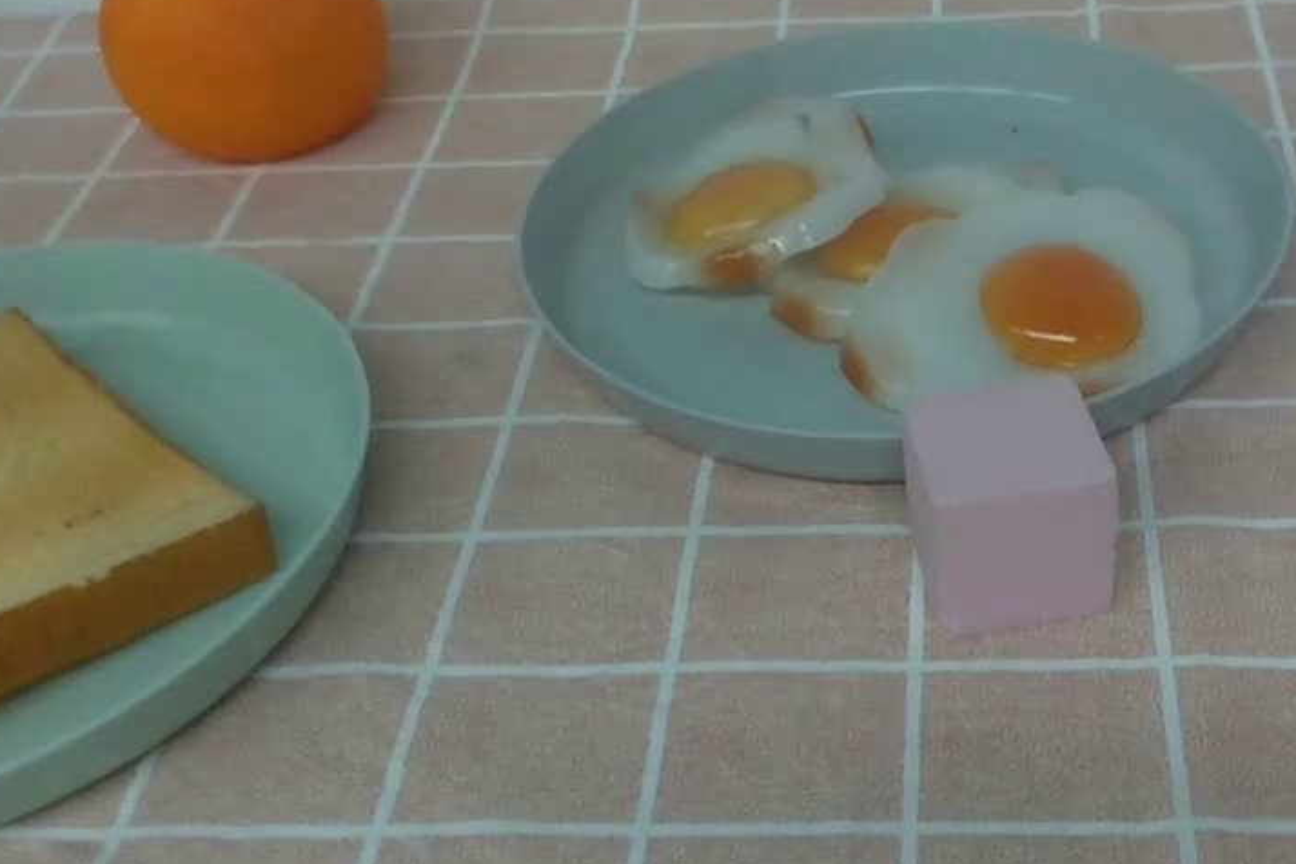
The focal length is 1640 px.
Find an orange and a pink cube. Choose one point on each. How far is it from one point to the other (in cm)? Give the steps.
Orange: pixel (240, 22), depth ≈ 43.4 cm
Pink cube: pixel (1006, 454), depth ≈ 30.6 cm
Gap in the image plane ≈ 22.7 cm
Depth gap = 43.4 - 30.6 = 12.8 cm
Straight-line distance = sqrt(gap in the image plane^2 + depth gap^2) = sqrt(22.7^2 + 12.8^2) = 26.1 cm
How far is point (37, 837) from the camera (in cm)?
30.1
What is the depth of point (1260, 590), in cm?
32.4
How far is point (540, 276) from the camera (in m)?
0.40
